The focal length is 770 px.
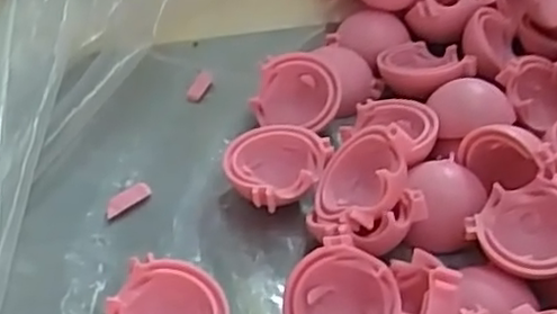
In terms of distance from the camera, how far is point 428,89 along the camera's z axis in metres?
0.252

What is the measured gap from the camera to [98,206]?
0.228 metres

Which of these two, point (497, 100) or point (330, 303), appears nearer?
point (330, 303)

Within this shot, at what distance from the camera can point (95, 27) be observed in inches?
9.97

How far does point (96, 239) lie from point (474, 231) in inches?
4.14

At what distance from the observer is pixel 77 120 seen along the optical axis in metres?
0.242

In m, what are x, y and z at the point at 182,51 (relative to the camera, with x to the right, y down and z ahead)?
(-0.035, -0.039, 0.286)

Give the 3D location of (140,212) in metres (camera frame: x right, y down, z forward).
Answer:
(-0.041, 0.016, 0.229)

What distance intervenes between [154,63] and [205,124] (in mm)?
36

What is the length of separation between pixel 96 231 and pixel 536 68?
15.2 centimetres

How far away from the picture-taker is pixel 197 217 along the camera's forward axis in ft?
0.750

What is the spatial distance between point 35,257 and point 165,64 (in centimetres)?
9.4

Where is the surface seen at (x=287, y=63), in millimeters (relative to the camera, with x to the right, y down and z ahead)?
(3, -31, 252)

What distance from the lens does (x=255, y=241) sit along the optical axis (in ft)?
0.734

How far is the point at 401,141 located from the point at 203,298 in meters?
0.067

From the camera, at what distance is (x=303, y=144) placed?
0.234 metres

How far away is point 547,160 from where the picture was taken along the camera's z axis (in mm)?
210

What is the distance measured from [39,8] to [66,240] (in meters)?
0.085

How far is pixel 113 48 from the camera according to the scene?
25.2cm

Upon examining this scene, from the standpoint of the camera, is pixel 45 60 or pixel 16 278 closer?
pixel 16 278

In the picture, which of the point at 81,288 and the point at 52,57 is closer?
the point at 81,288
